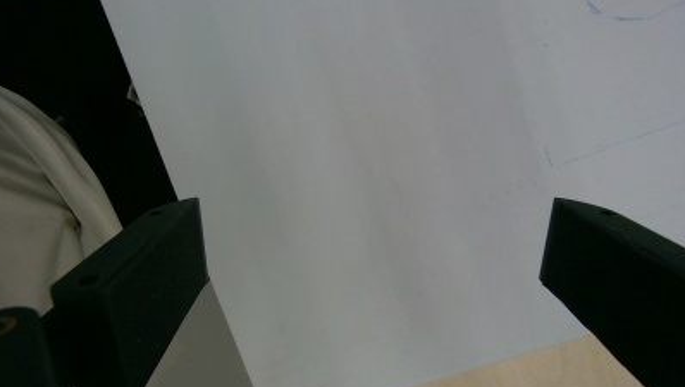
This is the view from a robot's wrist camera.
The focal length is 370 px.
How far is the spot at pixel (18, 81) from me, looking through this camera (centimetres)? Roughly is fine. 50cm
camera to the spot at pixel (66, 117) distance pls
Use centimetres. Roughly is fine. 51cm
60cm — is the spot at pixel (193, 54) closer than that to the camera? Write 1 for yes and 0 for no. 1
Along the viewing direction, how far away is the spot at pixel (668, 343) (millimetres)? 69mm
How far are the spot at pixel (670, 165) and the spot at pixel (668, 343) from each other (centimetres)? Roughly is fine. 33cm
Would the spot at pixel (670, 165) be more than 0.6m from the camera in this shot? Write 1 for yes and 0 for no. 0
